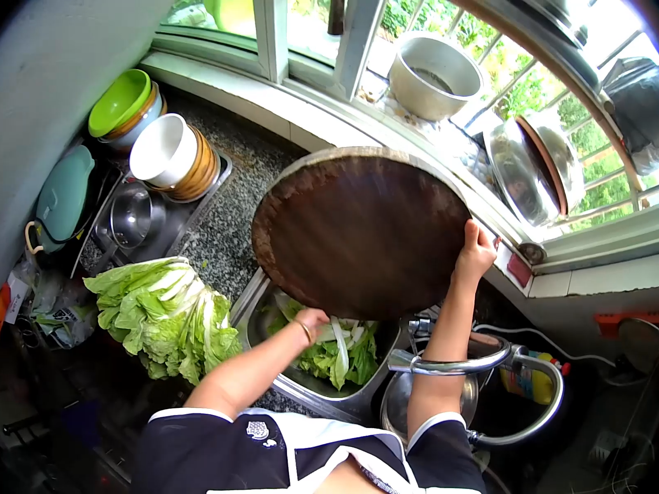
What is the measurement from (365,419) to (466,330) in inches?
14.29

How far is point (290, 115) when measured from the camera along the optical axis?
0.46 m

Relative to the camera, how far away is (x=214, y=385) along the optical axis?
1.013 ft

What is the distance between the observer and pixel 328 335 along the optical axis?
59.8cm

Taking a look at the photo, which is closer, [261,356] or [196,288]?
[261,356]

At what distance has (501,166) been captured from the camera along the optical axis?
18.62 inches

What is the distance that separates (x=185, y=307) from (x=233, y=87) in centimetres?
47.7

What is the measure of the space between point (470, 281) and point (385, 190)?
0.20m

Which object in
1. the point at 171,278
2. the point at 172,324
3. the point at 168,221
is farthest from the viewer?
the point at 168,221

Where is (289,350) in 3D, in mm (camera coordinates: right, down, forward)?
(-74, 192, 440)

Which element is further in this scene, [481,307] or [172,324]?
[481,307]

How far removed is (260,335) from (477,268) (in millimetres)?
565

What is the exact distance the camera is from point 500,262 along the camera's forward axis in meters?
0.49

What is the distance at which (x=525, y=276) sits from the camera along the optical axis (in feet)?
1.54

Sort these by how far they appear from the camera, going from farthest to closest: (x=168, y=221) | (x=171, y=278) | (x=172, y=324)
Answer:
(x=168, y=221), (x=171, y=278), (x=172, y=324)

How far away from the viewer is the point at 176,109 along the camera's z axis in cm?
58.4

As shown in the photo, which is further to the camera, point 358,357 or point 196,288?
point 358,357

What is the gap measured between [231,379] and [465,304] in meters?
0.39

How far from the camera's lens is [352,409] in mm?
520

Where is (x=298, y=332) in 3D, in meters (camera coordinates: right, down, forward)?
(-0.061, 0.167, 0.474)

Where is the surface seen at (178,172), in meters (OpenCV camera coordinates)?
(-0.283, -0.143, 0.404)

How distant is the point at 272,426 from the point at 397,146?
530mm

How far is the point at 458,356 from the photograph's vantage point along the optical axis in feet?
1.13
